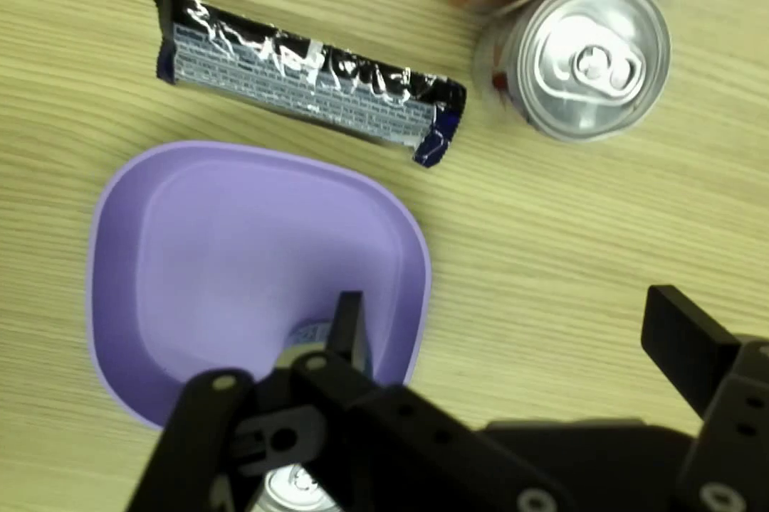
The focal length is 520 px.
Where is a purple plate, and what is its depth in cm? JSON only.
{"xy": [253, 212], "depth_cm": 29.9}
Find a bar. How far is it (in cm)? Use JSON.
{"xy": [309, 82], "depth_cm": 26.0}
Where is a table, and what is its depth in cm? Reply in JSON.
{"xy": [551, 234], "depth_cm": 31.1}
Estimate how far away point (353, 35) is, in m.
0.27
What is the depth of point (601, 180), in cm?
30.1
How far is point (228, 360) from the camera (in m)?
0.33
